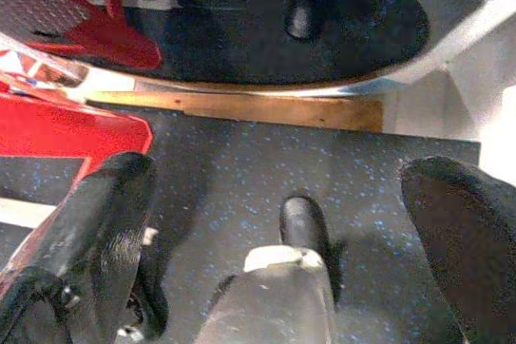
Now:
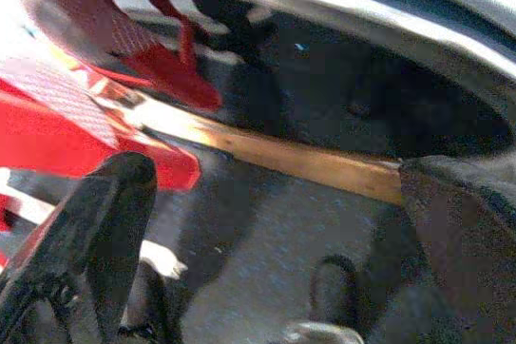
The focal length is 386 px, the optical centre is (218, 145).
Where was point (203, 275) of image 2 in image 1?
[175, 235]
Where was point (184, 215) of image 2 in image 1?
hidden
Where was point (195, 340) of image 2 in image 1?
[179, 300]
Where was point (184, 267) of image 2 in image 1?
[155, 232]
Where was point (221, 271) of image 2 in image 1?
[192, 227]
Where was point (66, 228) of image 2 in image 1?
on the gripper
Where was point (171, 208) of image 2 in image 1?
hidden
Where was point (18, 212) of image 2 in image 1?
out of view
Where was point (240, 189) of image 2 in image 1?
[196, 144]
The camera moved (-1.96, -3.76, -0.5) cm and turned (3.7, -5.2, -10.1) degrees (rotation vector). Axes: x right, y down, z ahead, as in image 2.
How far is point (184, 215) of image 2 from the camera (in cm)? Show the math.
Same point in image 1: hidden, so can't triangulate
Estimated depth ≈ 71.7 cm
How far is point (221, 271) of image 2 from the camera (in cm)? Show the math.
Same point in image 1: (192, 227)
Lens distortion: small
Corrected for the turn = (192, 227) rotated by (-3.7, 5.2, 10.1) degrees = (210, 250)
Parallax in y = 250 - 271 = -21 px
Pixels from centre = 250 - 145 = 105 px
Depth = (focal length * move down - pixels from centre * move ahead) / parallax = (386 * (-3.76) - 105 * (-0.5)) / (-21) = (-1451.36 - (-52.5)) / (-21) = -1398.86 / (-21) = 66.6 cm
